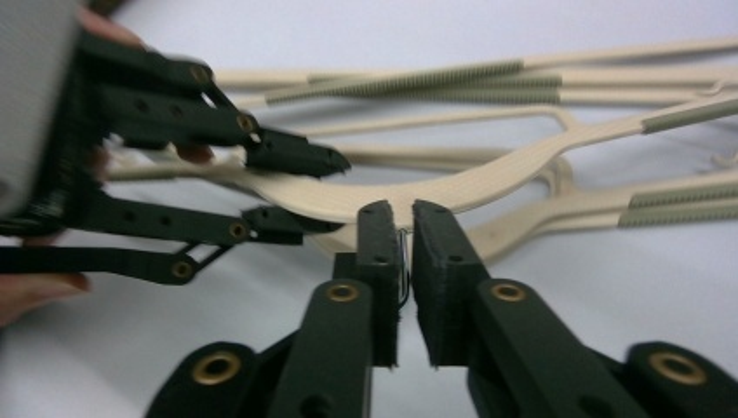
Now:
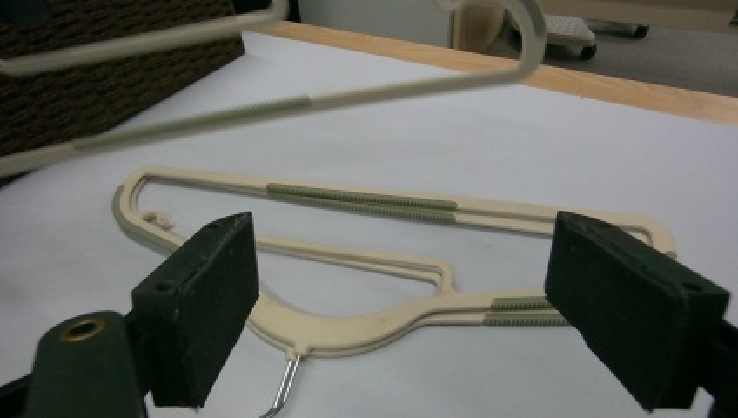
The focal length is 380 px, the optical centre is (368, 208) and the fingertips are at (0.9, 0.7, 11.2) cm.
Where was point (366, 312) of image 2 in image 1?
[470, 226]
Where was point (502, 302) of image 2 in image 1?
[644, 197]
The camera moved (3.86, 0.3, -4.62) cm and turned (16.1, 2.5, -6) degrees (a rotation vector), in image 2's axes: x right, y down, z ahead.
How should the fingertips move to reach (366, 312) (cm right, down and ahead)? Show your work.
In image 1: (470, 226)
Lens distortion: small
Corrected for the turn = (470, 226) rotated by (-16.1, -2.5, 6) degrees = (449, 347)
Shift in x = 449 − 366 = 83 px
Pixels from centre = 449 − 368 = 81 px
Depth = (focal length × move right − pixels from centre × move ahead) / shift = (380 × 3.86 − 81 × (-4.62)) / 83 = (1466.8 − (-374.22)) / 83 = 1841.02 / 83 = 22.2 cm
Right of the camera = (x − centre x) × depth / focal length = (366 − 368) × 22.2 / 380 = -0.1 cm
Down from the camera = (y − centre y) × depth / focal length = (312 − 208) × 22.2 / 380 = 6.1 cm
From the fingertips = (right, down, depth) − fingertips = (-0.1, 6.1, 22.2) − (0.9, 0.7, 11.2) = (-1.0, 5.4, 11.0) cm
Between the fingers? no
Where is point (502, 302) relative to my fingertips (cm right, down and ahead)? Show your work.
In image 1: (644, 197)
Lens distortion: small
Corrected for the turn = (644, 197) rotated by (-16.1, -2.5, 6) degrees = (624, 333)
Shift in x = 624 − 502 = 122 px
Pixels from centre = 624 − 368 = 256 px
Depth = (focal length × move right − pixels from centre × move ahead) / shift = (380 × 3.86 − 256 × (-4.62)) / 122 = (1466.8 − (-1182.72)) / 122 = 2649.52 / 122 = 21.7 cm
Right of the camera = (x − centre x) × depth / focal length = (502 − 368) × 21.7 / 380 = 7.7 cm
Down from the camera = (y − centre y) × depth / focal length = (302 − 208) × 21.7 / 380 = 5.4 cm
From the fingertips = (right, down, depth) − fingertips = (7.7, 5.4, 21.7) − (0.9, 0.7, 11.2) = (6.8, 4.7, 10.5) cm
Between the fingers? no
